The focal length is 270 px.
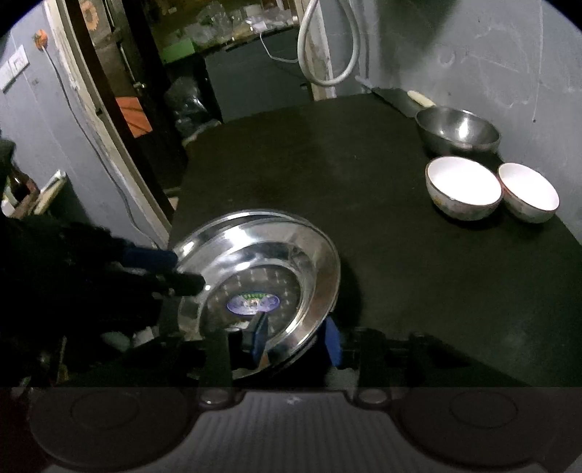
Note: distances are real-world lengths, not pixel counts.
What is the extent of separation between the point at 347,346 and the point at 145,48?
185.8 centimetres

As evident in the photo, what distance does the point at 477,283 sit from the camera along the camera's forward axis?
0.638 feet

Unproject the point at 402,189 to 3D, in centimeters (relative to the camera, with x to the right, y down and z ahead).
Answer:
(12.4, -7.2, 28.8)

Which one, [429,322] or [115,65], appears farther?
[115,65]

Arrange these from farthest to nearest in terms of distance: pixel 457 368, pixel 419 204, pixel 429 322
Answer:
pixel 419 204, pixel 429 322, pixel 457 368

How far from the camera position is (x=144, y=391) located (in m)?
0.05

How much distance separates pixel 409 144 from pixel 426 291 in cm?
25.0

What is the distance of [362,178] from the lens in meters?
0.32

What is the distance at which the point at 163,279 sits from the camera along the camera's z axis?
16.2 centimetres

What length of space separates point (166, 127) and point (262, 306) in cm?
160.2

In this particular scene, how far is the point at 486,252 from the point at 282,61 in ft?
3.60

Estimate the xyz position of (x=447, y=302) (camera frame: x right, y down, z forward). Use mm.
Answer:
(124, 41, 191)

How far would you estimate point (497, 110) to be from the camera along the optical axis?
268mm

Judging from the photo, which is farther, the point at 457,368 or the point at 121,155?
the point at 121,155

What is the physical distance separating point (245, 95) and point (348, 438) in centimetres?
123.0

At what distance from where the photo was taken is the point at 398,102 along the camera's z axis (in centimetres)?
45.6

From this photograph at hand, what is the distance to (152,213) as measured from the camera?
92.8 cm

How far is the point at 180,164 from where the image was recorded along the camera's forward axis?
1531mm

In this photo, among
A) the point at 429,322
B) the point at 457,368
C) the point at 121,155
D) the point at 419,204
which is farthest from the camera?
the point at 121,155

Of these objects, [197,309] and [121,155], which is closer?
[197,309]

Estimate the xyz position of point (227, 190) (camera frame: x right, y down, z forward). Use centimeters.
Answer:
(-9.1, -8.4, 35.2)

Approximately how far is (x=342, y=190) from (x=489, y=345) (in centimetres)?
22.4

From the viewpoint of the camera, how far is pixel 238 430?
45mm
